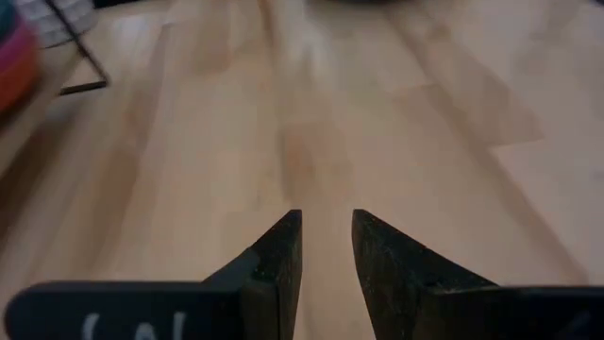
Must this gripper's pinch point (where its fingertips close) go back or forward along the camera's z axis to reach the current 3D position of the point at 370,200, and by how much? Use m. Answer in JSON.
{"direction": "forward", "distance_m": 0.084}

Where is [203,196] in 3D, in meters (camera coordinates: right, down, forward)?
(-0.069, 0.017, 0.210)

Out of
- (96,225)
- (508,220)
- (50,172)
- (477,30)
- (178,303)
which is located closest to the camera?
(178,303)

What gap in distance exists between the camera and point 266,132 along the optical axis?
0.246m

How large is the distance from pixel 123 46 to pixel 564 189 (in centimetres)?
47.3

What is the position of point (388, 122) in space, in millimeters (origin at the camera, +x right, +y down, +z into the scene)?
(66, -40, 239)

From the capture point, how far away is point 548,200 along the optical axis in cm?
18.0

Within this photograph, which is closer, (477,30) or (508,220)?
(508,220)

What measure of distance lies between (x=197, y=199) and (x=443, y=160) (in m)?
0.170

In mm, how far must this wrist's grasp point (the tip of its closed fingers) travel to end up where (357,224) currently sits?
15

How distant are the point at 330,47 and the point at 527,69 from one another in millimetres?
182

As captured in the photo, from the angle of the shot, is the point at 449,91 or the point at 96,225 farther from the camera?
the point at 449,91

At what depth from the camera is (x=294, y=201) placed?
0.199 m

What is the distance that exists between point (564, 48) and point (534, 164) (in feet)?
0.532

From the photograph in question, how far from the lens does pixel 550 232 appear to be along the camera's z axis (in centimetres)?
16.7

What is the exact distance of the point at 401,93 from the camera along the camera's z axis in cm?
26.0

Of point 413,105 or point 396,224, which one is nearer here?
point 396,224

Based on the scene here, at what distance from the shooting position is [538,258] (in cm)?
15.9

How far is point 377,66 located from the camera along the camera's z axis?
0.955ft

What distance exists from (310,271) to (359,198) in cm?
5.6

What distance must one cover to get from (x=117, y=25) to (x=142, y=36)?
0.237ft

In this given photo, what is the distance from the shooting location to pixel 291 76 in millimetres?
295

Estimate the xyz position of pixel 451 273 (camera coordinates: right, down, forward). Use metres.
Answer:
(0.030, 0.021, 0.062)

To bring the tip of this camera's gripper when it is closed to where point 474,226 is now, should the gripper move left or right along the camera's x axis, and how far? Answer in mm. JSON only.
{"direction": "right", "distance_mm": 88}

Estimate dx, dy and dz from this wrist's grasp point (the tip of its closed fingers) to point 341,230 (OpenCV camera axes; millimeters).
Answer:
(12, 16, 73)

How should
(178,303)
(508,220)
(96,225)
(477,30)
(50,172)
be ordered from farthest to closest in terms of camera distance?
(477,30)
(50,172)
(96,225)
(508,220)
(178,303)

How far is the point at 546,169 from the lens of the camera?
0.637 ft
